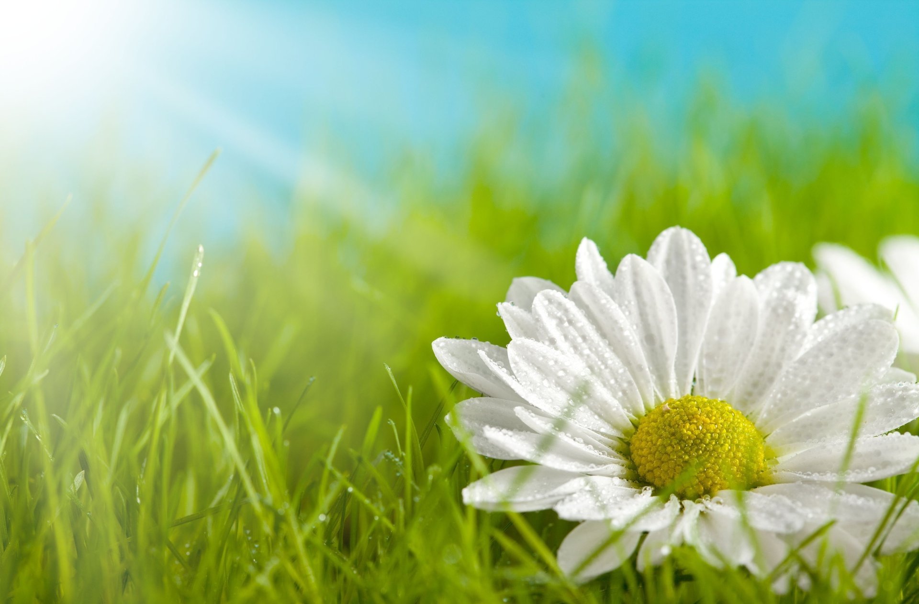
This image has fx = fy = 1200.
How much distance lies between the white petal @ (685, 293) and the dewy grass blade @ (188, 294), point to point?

They're about 6.5 centimetres apart.

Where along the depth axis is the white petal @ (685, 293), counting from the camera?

It's about 16.1 centimetres away.

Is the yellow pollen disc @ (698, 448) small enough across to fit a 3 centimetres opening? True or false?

True.

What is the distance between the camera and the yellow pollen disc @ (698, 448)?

The depth is 14.3 centimetres.

